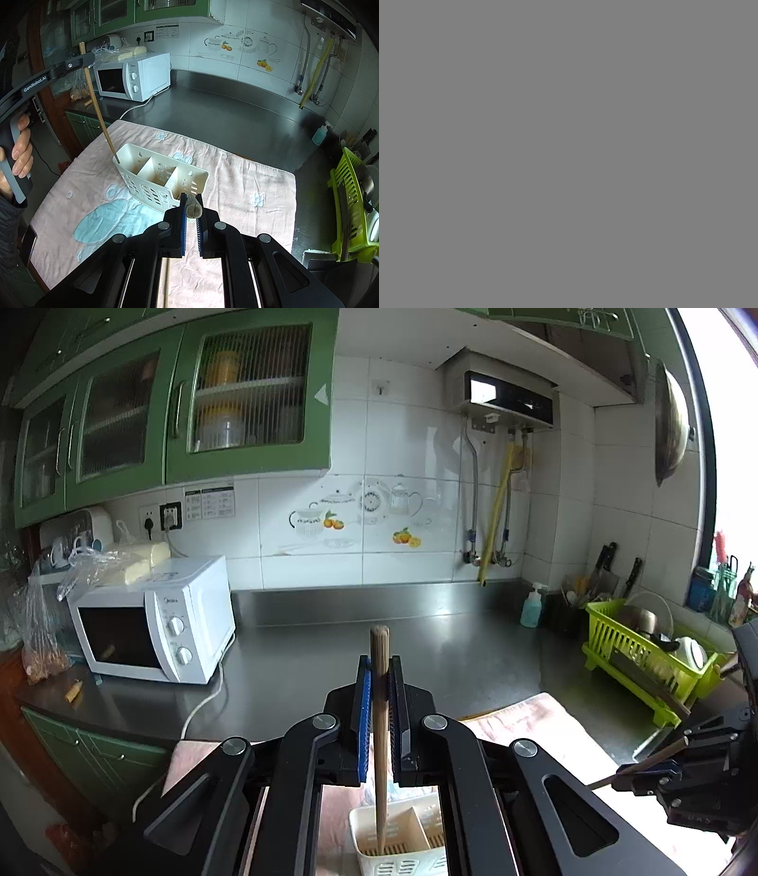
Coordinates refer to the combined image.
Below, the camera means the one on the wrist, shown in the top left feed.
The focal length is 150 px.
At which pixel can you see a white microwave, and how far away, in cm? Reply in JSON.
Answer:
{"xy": [134, 75], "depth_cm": 62.0}

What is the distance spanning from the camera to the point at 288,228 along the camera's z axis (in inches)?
12.50

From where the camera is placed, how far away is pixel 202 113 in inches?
27.54

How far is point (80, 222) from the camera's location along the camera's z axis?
303 mm

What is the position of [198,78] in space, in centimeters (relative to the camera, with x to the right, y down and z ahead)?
(6.6, -54.9, 86.1)

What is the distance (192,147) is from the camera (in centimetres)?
51.1

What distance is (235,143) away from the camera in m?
0.559

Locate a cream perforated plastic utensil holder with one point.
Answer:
(163,178)

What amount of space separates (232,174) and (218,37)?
2.601 ft

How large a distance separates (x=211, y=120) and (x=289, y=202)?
1.568 ft

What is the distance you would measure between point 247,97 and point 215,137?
0.472 m

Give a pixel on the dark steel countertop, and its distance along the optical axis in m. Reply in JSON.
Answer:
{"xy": [225, 106], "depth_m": 0.765}

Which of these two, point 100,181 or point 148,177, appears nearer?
point 148,177

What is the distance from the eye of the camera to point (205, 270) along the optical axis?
10.24 inches

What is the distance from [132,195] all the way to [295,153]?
2.285ft

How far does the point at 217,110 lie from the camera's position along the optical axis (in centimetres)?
72.2

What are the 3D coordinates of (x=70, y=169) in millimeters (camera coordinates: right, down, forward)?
(-448, 30, 418)

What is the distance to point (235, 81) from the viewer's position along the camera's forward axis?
2.554 feet

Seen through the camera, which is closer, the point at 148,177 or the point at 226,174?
the point at 148,177

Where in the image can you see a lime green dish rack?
(350, 208)

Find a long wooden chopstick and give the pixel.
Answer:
[98,111]

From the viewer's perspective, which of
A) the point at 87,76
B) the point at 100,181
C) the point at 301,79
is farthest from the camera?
the point at 301,79
